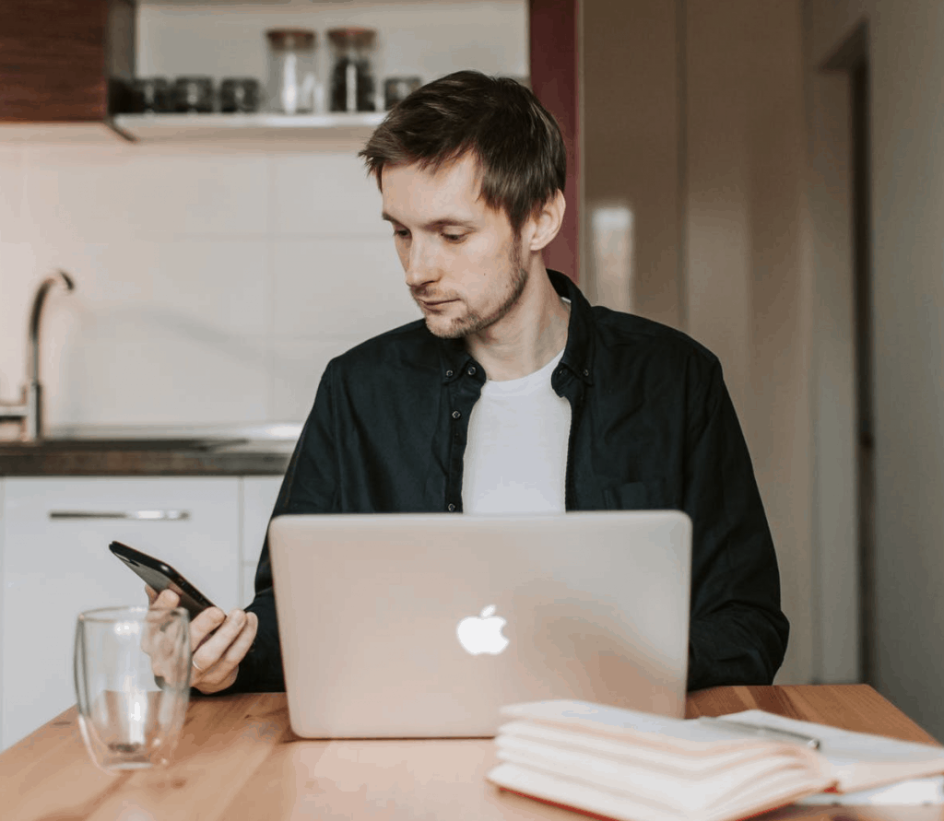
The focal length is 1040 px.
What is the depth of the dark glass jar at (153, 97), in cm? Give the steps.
Opposite edges: (130, 97), (171, 97)
True span ≈ 10.7 cm
Span in the image = 171 - 130 = 41 px
Depth = focal length * true span / span in the image = 1040 * 10.7 / 41 = 271.4 cm
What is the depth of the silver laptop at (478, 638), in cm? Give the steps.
Opposite edges: (279, 628), (688, 622)
True span ≈ 33.2 cm
Span in the image = sqrt((688 - 279)^2 + (628 - 622)^2) = 409 px
Depth = focal length * true span / span in the image = 1040 * 33.2 / 409 = 84.4 cm
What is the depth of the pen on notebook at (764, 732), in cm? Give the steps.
Opposite edges: (697, 719), (820, 743)
True span ≈ 9.5 cm
Span in the image = sqrt((820 - 697)^2 + (743 - 719)^2) = 125 px
Depth = focal length * true span / span in the image = 1040 * 9.5 / 125 = 79.0 cm
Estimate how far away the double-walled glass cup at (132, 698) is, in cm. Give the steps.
Opposite edges: (132, 607), (132, 769)
True span ≈ 12.3 cm
Span in the image = 769 - 607 = 162 px
Depth = focal length * true span / span in the image = 1040 * 12.3 / 162 = 79.0 cm
